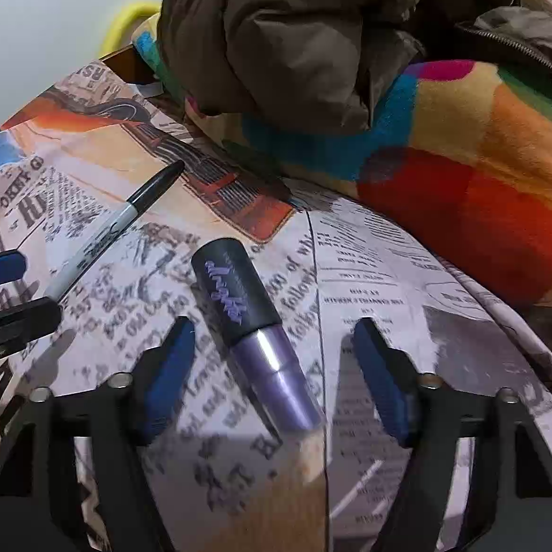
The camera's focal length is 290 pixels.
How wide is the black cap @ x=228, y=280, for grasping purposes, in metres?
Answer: about 0.022 metres
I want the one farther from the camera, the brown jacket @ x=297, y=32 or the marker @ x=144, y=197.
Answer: the marker
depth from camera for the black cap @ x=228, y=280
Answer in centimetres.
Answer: about 11.2 centimetres
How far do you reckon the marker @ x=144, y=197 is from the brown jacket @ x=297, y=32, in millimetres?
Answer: about 131 millimetres
